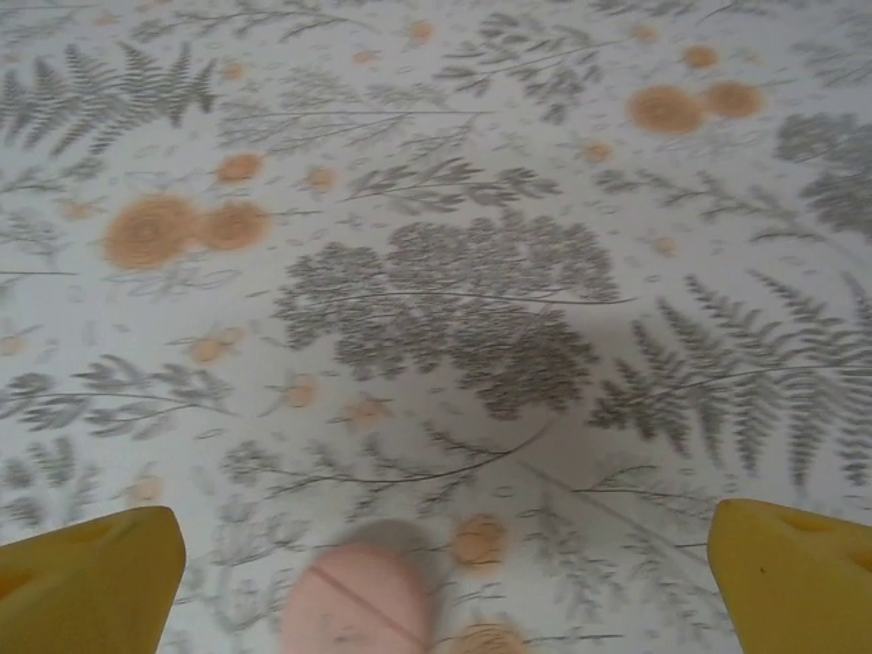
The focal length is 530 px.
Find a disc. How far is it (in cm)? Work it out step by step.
Position in the image: (361, 600)
Edges: (289, 597), (431, 597)
Size in the image = 431 - 289 = 142 px
Physical size ≈ 4.7 cm
Depth = focal length · physical size / size in the image = 530 · 4.7 / 142 = 17.5 cm
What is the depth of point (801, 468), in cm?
20.5
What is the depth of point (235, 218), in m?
0.27
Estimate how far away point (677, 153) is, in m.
0.28
